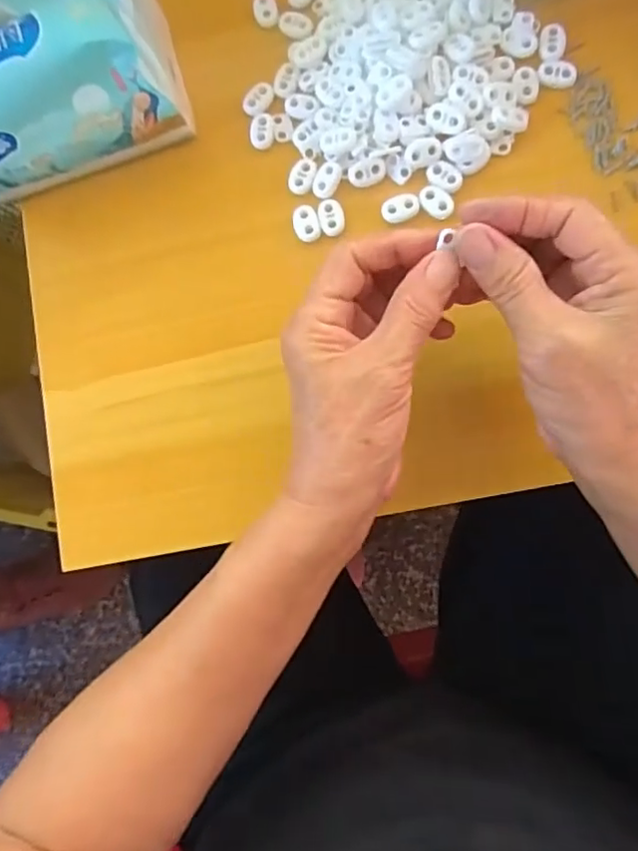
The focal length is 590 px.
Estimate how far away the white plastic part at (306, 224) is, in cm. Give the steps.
Endpoints: (306, 204), (306, 243)
True size ≈ 2.3 cm
Size in pixels = 243 − 204 = 39 px
Depth = focal length × true size / size in pixels = 590 × 2.3 / 39 = 34.8 cm
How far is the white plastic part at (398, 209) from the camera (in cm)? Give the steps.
Endpoints: (380, 209), (420, 209)
True size ≈ 2.4 cm
Size in pixels = 420 − 380 = 40 px
Depth = focal length × true size / size in pixels = 590 × 2.4 / 40 = 35.4 cm
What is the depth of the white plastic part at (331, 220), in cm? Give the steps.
Endpoints: (331, 198), (331, 237)
True size ≈ 2.3 cm
Size in pixels = 237 − 198 = 39 px
Depth = focal length × true size / size in pixels = 590 × 2.3 / 39 = 34.8 cm
